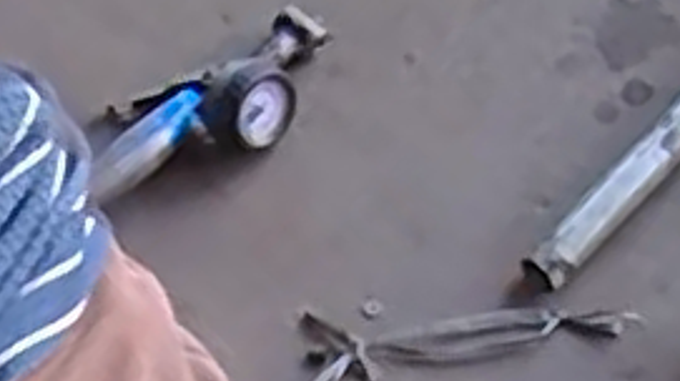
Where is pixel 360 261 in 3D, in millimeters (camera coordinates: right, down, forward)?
(15, 52, 1052)

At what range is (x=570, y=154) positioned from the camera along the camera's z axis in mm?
1101

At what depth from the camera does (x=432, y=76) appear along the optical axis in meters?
1.14

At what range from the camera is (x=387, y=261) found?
105.4 cm

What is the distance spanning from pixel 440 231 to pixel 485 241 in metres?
0.03

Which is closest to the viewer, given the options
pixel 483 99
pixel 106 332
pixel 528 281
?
pixel 106 332

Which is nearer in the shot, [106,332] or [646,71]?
[106,332]

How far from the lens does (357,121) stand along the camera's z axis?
43.93 inches

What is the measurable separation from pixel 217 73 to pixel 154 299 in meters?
0.64

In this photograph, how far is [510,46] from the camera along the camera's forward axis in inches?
45.68

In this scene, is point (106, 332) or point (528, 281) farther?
point (528, 281)

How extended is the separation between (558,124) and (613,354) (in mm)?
200

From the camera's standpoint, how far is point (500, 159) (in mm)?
1106

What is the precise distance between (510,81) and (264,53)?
0.20 meters

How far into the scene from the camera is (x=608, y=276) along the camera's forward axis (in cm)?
104.3

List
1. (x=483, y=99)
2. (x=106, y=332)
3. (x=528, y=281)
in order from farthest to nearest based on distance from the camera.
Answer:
(x=483, y=99)
(x=528, y=281)
(x=106, y=332)

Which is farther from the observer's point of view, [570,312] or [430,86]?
[430,86]

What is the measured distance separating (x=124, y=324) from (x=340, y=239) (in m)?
0.65

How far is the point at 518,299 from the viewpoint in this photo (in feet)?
3.37

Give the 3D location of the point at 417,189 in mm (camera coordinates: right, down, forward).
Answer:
(59, -1, 1085)

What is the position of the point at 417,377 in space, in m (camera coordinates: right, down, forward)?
(0.054, 0.131, 1.006)

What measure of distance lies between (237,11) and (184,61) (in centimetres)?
6.4

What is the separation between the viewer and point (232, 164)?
1.07 m
